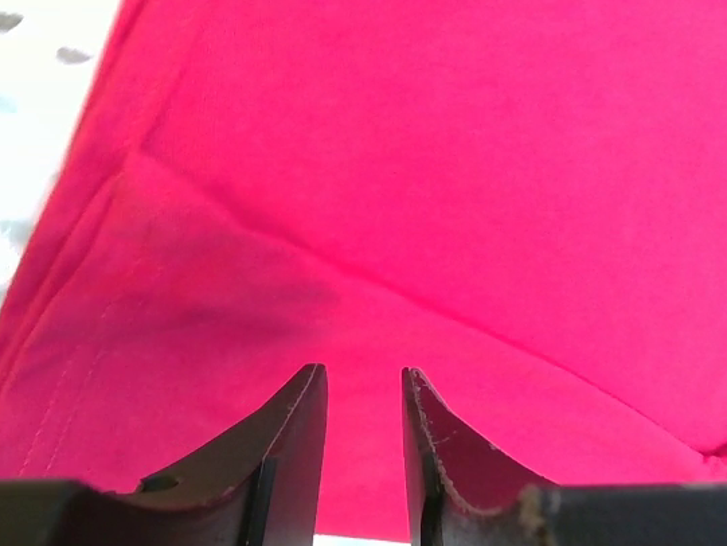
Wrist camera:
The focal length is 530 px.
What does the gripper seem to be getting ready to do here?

It seems to be about to handle the cloth, perhaps to fold or straighten it.

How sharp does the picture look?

Rather soft and slightly blurry

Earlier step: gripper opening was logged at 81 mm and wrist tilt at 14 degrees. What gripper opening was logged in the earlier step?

81 mm

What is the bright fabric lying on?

It is lying on a whitish surface with some greyish marks.

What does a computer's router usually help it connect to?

A network, such as the internet

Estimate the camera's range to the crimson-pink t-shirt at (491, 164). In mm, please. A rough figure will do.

Judging by eye, the crimson-pink t-shirt at (491, 164) is 212 mm from the camera.

